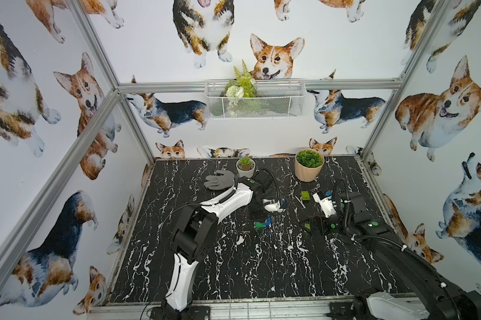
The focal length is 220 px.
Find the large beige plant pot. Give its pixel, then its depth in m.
(309, 162), 1.067 m
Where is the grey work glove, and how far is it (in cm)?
(223, 179), 112.3 cm
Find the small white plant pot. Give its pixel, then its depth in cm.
(245, 166), 109.5 cm
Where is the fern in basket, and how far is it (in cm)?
(241, 92), 83.4 cm
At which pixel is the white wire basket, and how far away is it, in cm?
(275, 98), 86.0 cm
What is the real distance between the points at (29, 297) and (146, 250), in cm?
37.9
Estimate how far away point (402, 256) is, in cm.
51.1
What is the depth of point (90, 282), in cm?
77.6
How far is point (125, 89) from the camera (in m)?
0.938
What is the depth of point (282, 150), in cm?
128.9
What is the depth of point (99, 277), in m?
0.826
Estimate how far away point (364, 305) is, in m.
0.665
